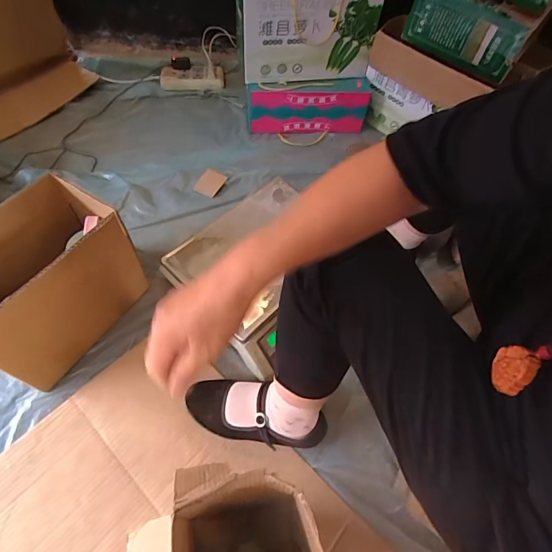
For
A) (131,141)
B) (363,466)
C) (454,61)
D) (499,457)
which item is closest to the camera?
(499,457)

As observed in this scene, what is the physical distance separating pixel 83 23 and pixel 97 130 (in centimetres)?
38.5

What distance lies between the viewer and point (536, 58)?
1.063 m

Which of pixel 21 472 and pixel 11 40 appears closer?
pixel 21 472

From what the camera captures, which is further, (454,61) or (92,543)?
(454,61)

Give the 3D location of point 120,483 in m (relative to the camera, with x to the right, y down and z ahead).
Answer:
(-0.244, 0.320, 0.665)

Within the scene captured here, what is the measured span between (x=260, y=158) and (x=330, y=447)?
71.2 centimetres

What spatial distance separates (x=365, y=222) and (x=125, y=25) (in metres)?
1.248

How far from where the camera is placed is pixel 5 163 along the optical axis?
97.5 cm

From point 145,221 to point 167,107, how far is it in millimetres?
436

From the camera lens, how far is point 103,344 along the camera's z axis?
0.764m

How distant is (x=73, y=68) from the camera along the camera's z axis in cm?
122.3

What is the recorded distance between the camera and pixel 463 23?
0.808 m

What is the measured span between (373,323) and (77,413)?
0.572 m

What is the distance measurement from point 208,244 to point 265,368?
0.258 metres

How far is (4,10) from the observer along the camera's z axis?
103.5 centimetres

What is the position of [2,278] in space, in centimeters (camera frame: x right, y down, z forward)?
(-46.4, -0.3, 67.8)

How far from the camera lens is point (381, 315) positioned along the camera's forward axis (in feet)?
1.245

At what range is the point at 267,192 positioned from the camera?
33.76 inches

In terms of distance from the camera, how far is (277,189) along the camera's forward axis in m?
0.860

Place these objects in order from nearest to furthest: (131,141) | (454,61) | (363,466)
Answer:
(363,466) → (454,61) → (131,141)

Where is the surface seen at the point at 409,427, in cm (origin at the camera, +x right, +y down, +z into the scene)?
(12.8, 14.0, 38.5)

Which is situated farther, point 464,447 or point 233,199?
point 233,199
